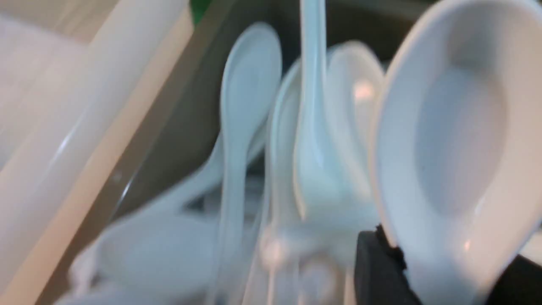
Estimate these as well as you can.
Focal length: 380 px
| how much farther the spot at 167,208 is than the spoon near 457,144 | 7.5 cm. |
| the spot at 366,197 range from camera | 15.4 cm. |
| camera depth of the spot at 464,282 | 9.7 cm. |
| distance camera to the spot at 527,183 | 9.0 cm. |
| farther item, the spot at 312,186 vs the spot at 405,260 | The spot at 312,186. |
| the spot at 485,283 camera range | 9.5 cm. |
